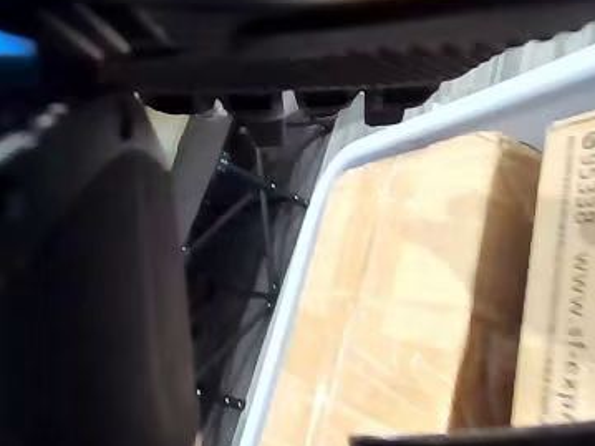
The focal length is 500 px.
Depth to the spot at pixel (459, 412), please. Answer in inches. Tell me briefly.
Depth: 9.3 in.

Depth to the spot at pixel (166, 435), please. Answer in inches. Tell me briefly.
Depth: 3.0 in.

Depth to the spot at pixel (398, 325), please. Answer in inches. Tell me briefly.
Depth: 11.0 in.

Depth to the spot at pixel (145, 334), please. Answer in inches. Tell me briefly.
Depth: 2.7 in.

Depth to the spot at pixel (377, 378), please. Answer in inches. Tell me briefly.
Depth: 11.0 in.

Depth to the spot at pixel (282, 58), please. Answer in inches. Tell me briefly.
Depth: 2.6 in.

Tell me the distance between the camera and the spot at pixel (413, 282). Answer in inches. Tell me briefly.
Around 11.1 in.

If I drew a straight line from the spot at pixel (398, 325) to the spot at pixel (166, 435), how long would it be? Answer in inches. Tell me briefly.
Looks like 8.5 in.

